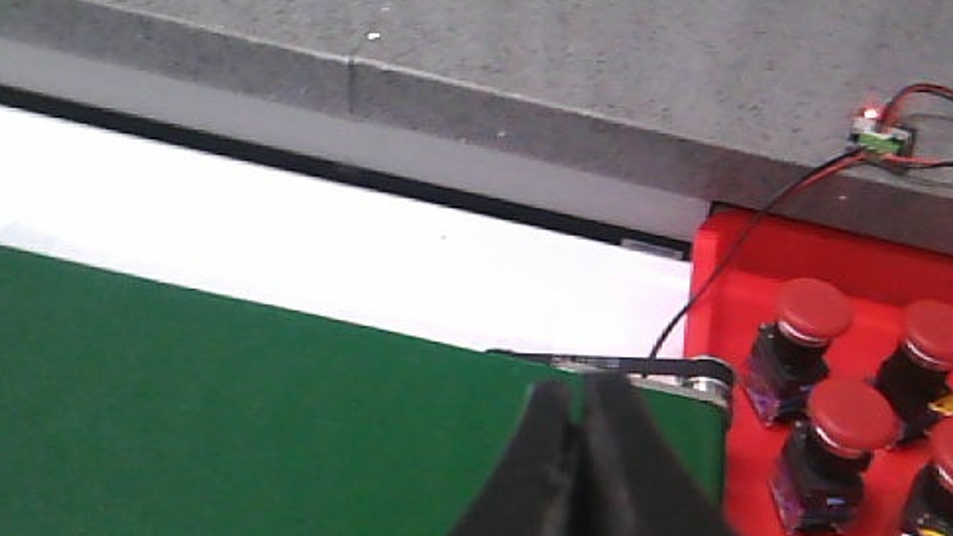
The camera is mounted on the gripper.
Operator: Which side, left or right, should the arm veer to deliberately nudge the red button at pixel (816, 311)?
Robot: right
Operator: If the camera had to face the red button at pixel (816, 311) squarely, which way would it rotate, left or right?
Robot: right
